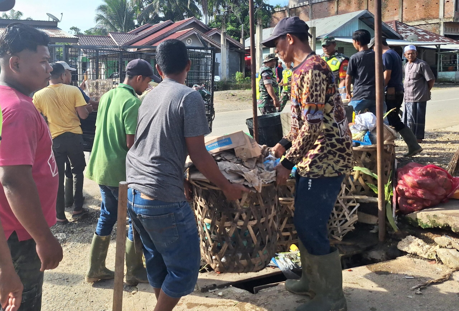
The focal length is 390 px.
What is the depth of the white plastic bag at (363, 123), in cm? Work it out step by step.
Edge pixels: (350, 126), (376, 126)
Physical span ≈ 28.7 cm
Span in pixels = 376 - 350 = 26 px
Depth = focal length * physical span / span in pixels = 390 * 28.7 / 26 = 430.5 cm
